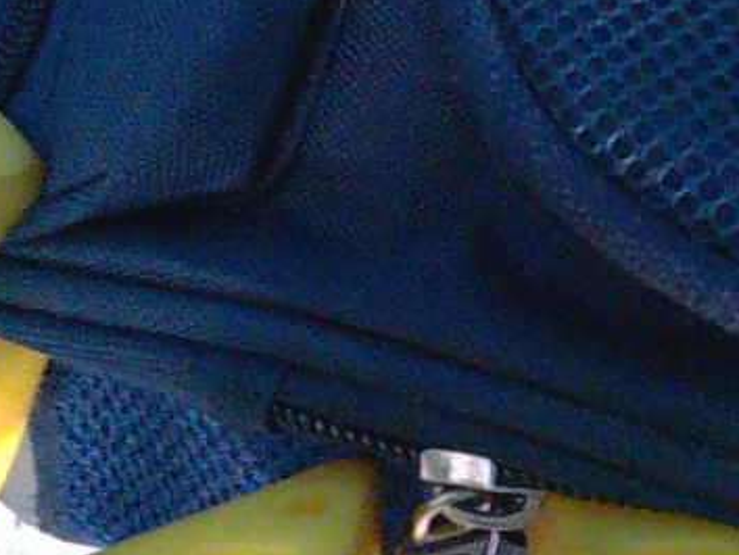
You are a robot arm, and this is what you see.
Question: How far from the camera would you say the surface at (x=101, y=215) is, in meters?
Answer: 0.093 m

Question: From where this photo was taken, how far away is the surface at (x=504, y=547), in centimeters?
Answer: 9.4 cm

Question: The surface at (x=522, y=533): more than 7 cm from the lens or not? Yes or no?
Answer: Yes

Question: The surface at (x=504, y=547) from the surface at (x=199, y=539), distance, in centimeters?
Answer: 3.6 cm

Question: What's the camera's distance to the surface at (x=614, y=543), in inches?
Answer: 2.8 in

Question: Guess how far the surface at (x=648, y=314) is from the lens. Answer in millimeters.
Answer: 78 mm

